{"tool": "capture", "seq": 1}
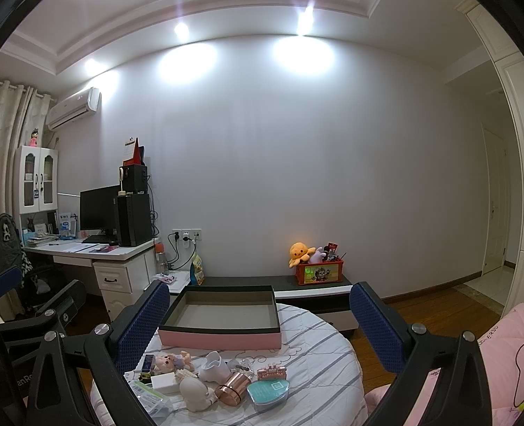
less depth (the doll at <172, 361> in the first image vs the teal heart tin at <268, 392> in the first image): teal heart tin
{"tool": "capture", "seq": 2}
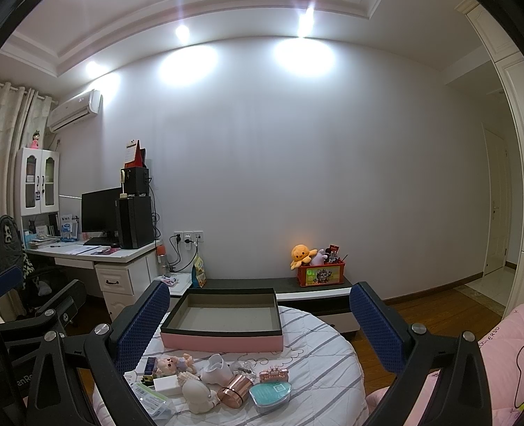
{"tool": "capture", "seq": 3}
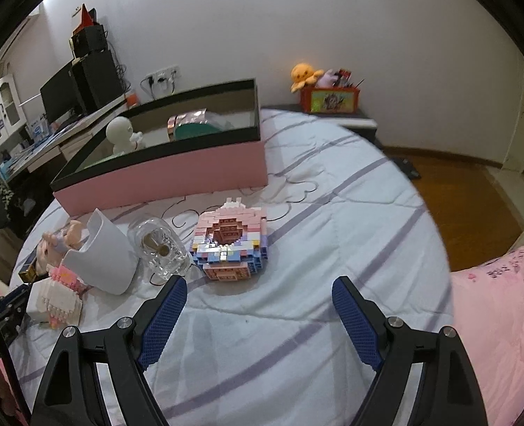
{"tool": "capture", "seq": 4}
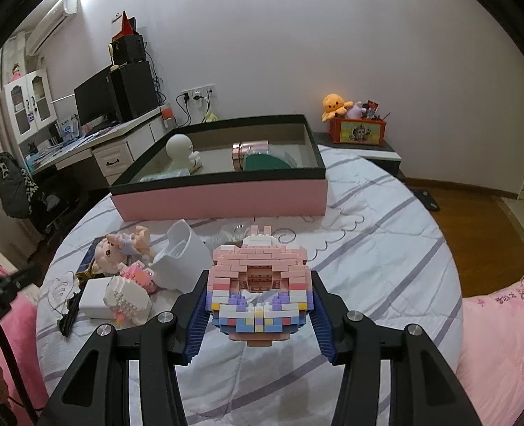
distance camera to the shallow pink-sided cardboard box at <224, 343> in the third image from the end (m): 0.4
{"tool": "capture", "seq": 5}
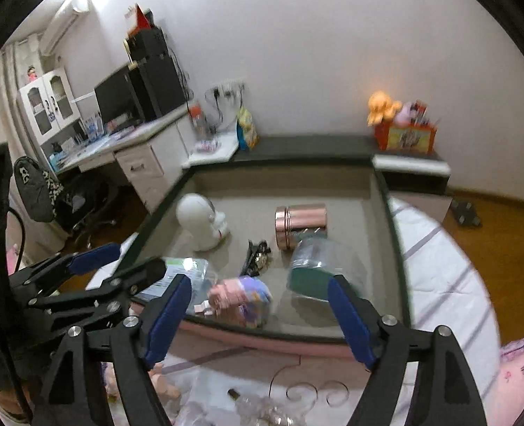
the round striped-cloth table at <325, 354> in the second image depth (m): 0.4
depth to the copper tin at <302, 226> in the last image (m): 0.2
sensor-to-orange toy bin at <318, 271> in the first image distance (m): 1.4
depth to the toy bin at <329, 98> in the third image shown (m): 1.0
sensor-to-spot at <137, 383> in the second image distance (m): 0.2
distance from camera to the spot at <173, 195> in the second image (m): 1.6
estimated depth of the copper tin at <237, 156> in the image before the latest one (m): 0.3
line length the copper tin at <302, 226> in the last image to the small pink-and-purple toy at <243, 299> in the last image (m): 0.1
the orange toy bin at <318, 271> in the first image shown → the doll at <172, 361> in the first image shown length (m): 1.2
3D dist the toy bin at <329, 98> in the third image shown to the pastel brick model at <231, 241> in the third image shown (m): 1.1
